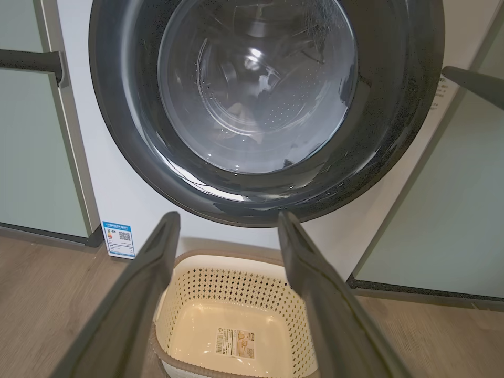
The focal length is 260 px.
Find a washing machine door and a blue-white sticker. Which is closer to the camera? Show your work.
Washing machine door: at (394, 131), depth ~ 37.1 cm
Blue-white sticker: at (120, 239), depth ~ 61.2 cm
Depths: 37.1 < 61.2
Answer: washing machine door
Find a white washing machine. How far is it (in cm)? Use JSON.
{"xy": [132, 210], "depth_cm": 55.6}
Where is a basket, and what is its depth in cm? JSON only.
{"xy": [210, 283], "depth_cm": 58.2}
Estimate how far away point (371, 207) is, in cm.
49.6
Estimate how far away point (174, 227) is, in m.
0.096
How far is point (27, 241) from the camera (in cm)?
69.9
